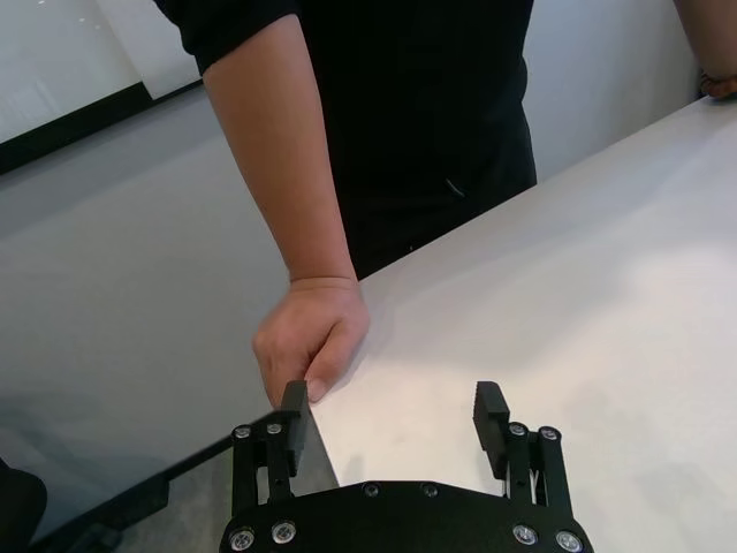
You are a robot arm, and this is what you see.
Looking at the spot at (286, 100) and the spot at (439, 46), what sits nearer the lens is the spot at (286, 100).
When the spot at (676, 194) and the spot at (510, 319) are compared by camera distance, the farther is the spot at (676, 194).
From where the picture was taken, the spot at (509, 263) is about 36.5 cm away.
